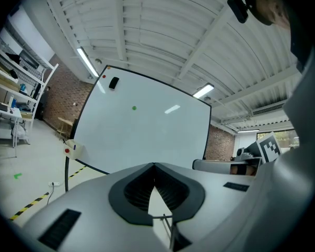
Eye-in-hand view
From the spot at pixel (157, 56) to the green magnet seen at (134, 109) it is 1764 mm.
The Euclidean distance from the spot at pixel (122, 99) to the spot at pixel (86, 127) measures 368 mm.
Measured from the camera, the farther of the spot at pixel (188, 82) and the green magnet seen at (134, 109) is the spot at pixel (188, 82).
The distance between the lens and the spot at pixel (208, 118) is 795 mm.
Along the camera's viewing axis, the spot at pixel (140, 70) is 2006 mm out.
In camera coordinates, the spot at pixel (86, 127) has a depth of 492 mm.
The nearer to the camera, of the spot at pixel (157, 56) and the spot at pixel (199, 131), is the spot at pixel (199, 131).
Judging by eye, the spot at pixel (122, 99) is 585 mm from the camera.
